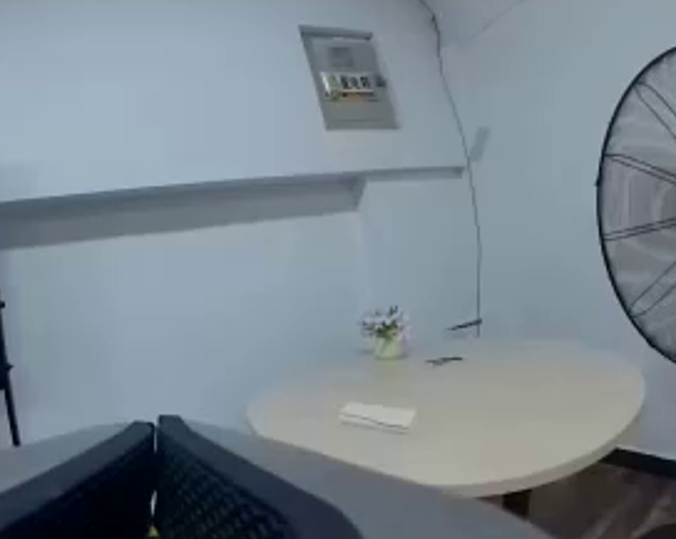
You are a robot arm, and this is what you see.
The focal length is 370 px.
**Question:** In terms of depth, which comes first from the camera: the surface at (456, 247) or the surface at (88, 177)?
**Answer:** The surface at (88, 177)

**Question:** For the surface at (3, 271) and the surface at (396, 38), which is farther from the camera?
**Answer:** The surface at (396, 38)

**Question:** Please report the distance between the lens and the surface at (493, 331). Use m.
**Answer:** 2.26m

